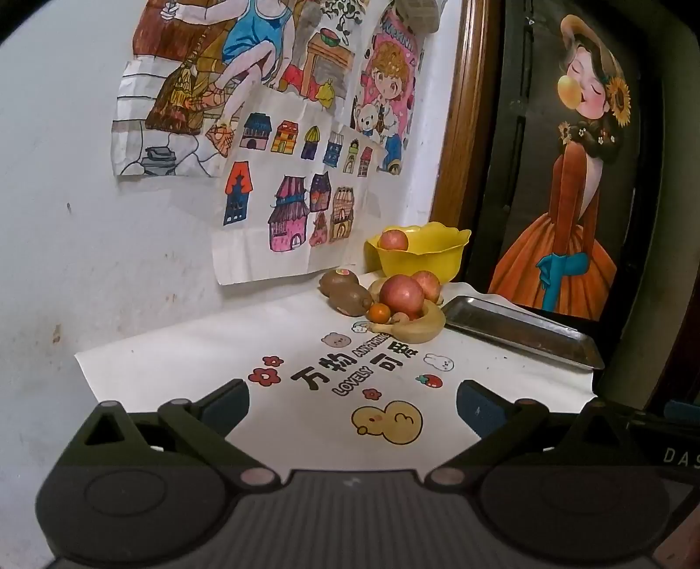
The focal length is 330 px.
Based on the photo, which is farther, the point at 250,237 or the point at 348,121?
the point at 348,121

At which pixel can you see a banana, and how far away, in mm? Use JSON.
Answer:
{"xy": [420, 326], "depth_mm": 434}

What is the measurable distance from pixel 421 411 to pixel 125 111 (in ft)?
1.323

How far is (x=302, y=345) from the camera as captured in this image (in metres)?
0.376

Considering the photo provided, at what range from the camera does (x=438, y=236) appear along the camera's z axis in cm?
73.5

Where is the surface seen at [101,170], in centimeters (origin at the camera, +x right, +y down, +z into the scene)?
(-22.8, -12.1, 21.0)

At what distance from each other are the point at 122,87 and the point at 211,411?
29.4cm

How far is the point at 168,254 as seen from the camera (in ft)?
1.033

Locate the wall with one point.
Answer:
(66,197)

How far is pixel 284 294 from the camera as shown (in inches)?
19.56

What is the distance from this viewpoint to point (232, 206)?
37.0cm

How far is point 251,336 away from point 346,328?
0.433 ft

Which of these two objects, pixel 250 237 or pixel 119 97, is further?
pixel 250 237

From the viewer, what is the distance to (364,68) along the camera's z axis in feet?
1.554

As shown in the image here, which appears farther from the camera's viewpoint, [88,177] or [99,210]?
[99,210]

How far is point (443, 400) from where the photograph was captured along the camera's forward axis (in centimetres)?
32.1

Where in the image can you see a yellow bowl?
(422, 254)

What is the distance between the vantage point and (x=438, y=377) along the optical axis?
1.185 ft

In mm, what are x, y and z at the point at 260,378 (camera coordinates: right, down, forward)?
(-89, 72, 298)

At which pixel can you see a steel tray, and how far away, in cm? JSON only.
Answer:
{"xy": [521, 331], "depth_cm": 54.3}

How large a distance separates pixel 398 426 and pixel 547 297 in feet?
3.396
